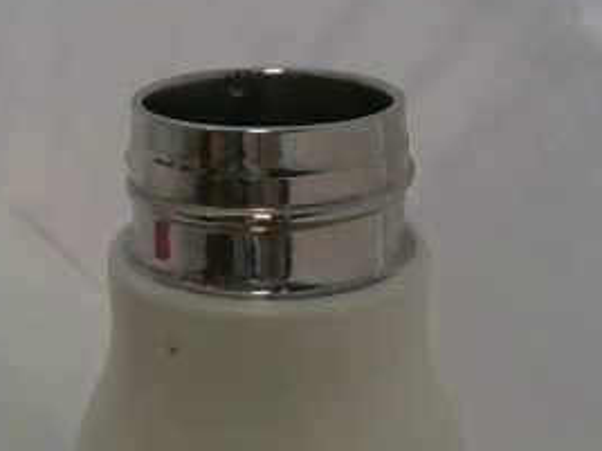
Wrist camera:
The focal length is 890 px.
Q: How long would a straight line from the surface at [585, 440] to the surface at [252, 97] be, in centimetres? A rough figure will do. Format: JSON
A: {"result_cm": 37}
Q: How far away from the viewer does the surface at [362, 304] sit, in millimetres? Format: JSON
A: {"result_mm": 122}
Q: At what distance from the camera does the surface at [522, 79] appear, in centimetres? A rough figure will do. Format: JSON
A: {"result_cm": 44}
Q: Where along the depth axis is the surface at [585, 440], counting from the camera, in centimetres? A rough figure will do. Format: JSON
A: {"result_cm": 46}
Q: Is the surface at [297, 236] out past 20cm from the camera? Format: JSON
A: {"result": false}
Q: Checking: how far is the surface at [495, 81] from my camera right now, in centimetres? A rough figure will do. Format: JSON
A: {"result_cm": 44}
